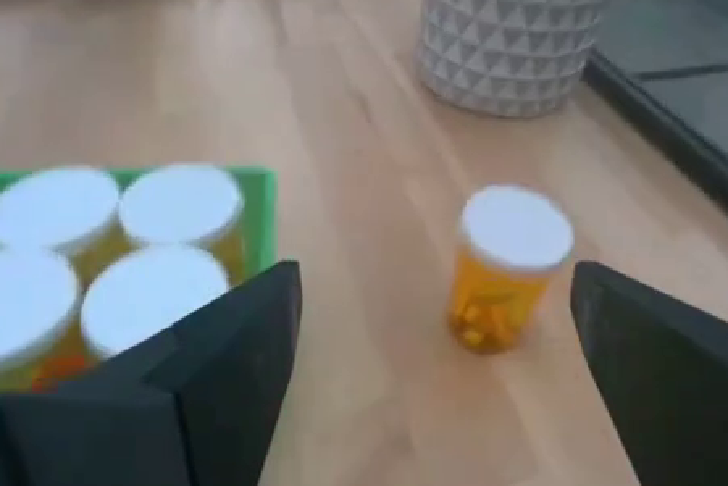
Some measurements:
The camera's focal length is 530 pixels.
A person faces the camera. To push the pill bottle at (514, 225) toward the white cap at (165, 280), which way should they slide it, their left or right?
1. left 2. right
2.
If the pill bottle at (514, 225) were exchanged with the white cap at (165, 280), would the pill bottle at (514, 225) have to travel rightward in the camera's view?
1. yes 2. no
2.
